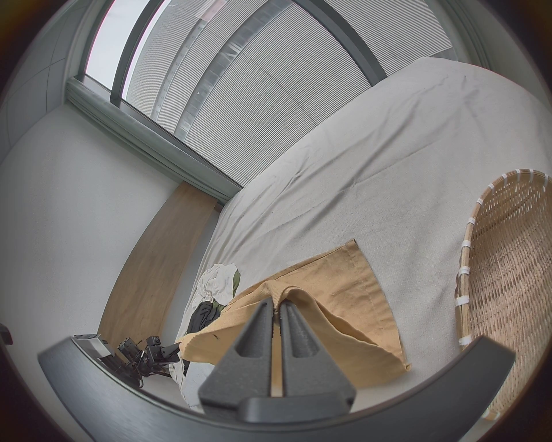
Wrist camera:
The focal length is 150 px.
Q: More than 0.2 meters between the camera and the spot at pixel 356,180?
A: yes
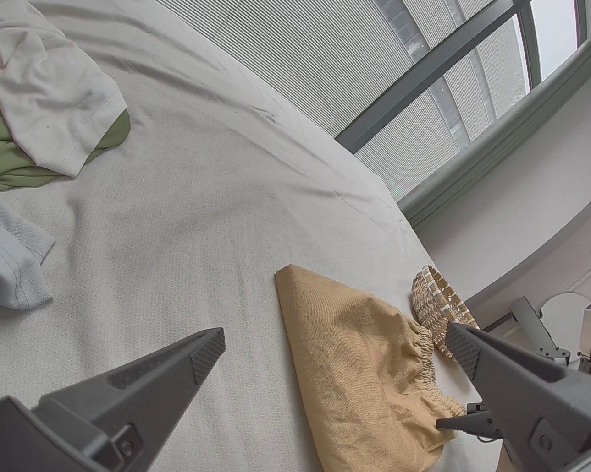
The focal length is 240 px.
Q: More than 2.6 meters between the camera and the spot at pixel 503,255?
A: no
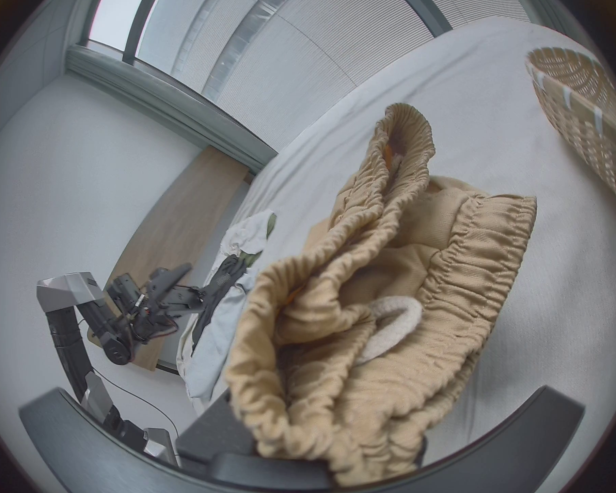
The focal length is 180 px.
Q: More than 0.6 meters between the camera and the spot at pixel 286,229?
A: no
